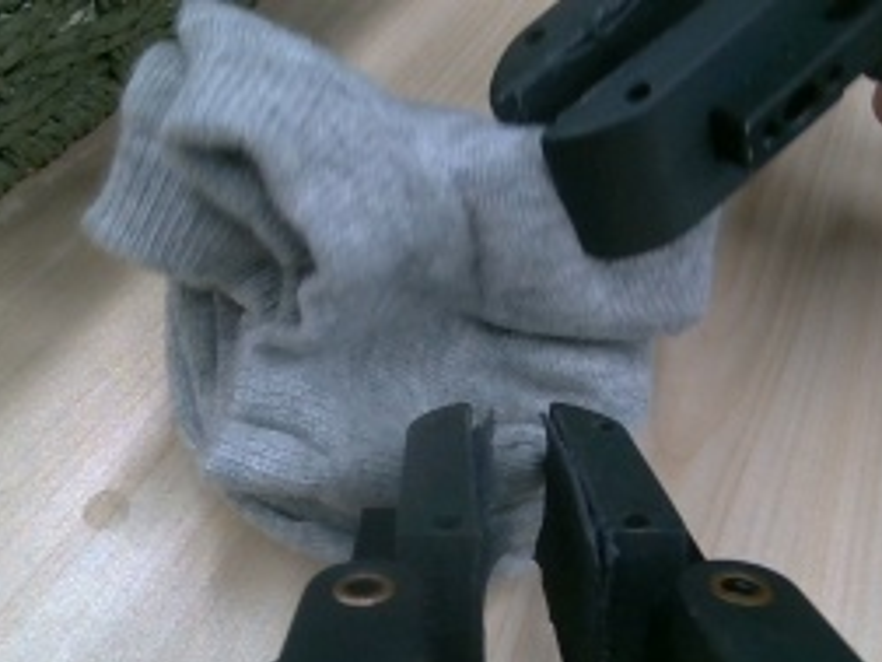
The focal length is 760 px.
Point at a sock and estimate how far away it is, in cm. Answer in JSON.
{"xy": [397, 264], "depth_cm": 9.2}
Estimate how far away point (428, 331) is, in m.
0.10
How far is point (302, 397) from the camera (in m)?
0.09
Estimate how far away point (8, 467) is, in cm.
11.1
